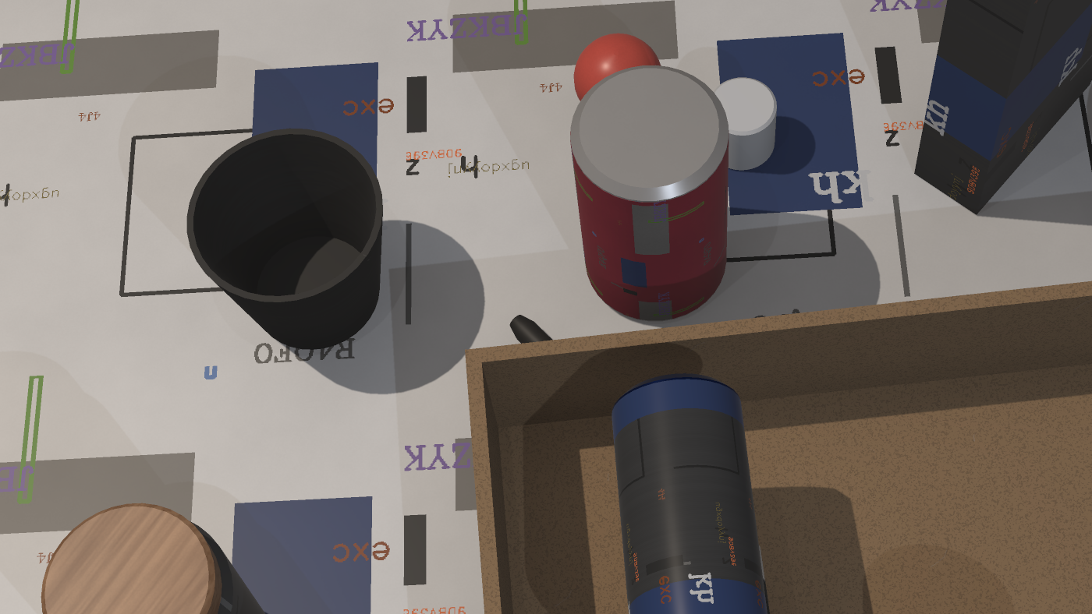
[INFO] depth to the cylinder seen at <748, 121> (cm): 90.7
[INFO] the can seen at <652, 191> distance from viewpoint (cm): 79.6
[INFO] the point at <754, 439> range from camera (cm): 87.1
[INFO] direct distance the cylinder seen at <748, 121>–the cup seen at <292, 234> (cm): 22.2
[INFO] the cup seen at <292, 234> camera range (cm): 92.8
